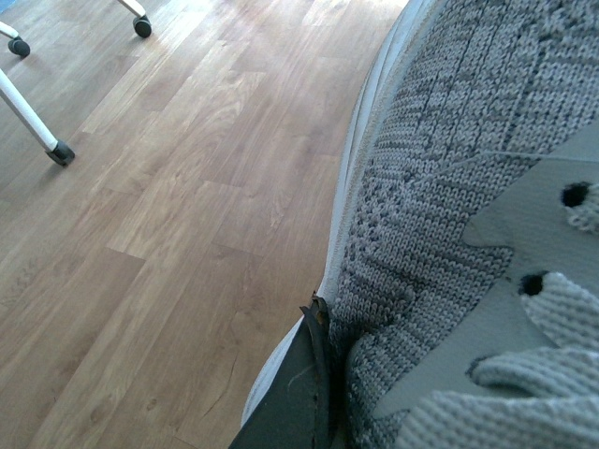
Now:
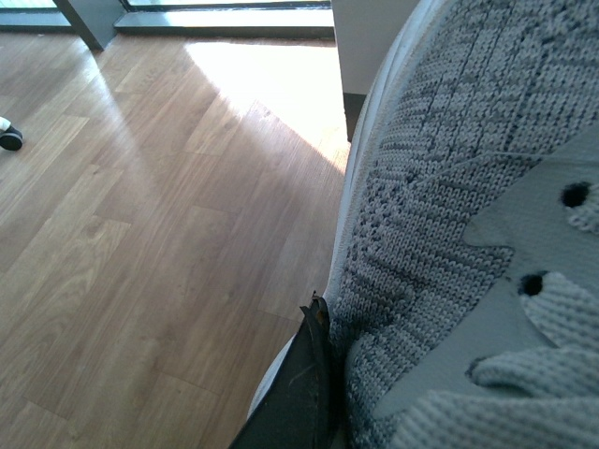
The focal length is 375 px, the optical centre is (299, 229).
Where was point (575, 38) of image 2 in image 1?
on the gripper
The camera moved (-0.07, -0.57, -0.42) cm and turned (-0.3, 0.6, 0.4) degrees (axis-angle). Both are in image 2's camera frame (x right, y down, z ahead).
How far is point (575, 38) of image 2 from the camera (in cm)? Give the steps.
Same point in image 1: it moves with the camera, so can't triangulate
Estimated depth: about 6.6 cm
